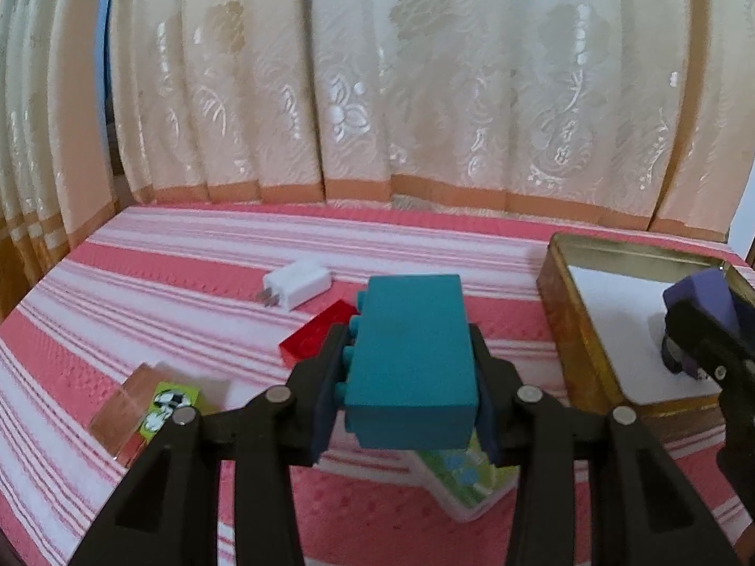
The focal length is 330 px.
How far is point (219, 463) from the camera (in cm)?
6.3
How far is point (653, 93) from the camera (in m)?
0.311
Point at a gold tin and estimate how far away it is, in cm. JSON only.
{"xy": [560, 307], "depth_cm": 23.1}
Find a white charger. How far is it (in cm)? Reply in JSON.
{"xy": [299, 284], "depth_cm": 25.0}
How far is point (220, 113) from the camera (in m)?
0.362
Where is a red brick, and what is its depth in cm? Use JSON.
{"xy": [315, 331], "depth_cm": 20.8}
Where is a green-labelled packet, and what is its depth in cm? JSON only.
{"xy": [469, 480], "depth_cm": 12.1}
